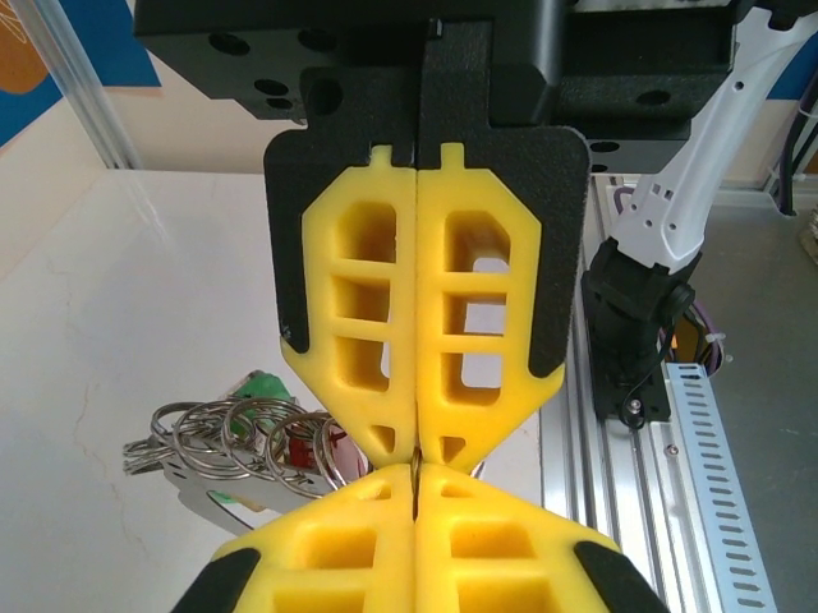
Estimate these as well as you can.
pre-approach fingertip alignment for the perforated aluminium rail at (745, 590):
26 centimetres to the right, 30 centimetres down
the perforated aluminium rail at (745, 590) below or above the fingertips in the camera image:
below
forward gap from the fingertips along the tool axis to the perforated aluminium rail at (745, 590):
19 centimetres
